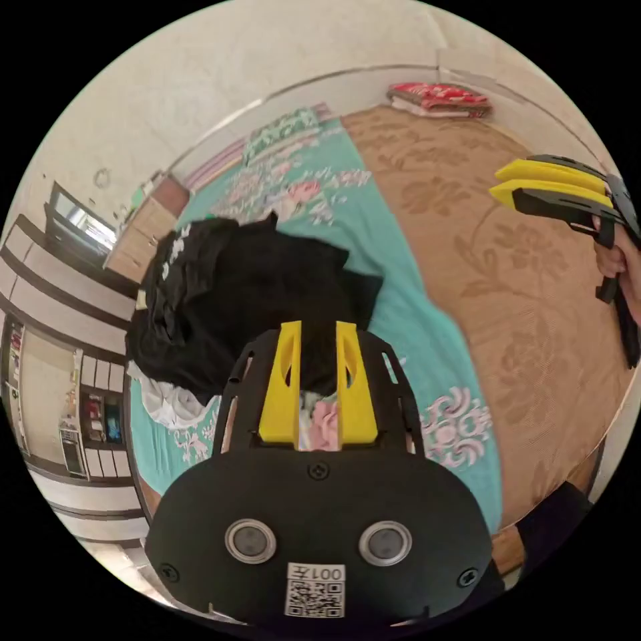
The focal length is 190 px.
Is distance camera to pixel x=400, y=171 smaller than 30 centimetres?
Nope.
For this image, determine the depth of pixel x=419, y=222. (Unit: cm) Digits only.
38.3
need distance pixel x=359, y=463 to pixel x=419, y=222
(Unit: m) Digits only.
0.499
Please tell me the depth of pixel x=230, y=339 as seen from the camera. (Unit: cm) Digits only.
37.0
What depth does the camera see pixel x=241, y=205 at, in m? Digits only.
0.714
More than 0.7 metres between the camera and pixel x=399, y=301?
Nope.
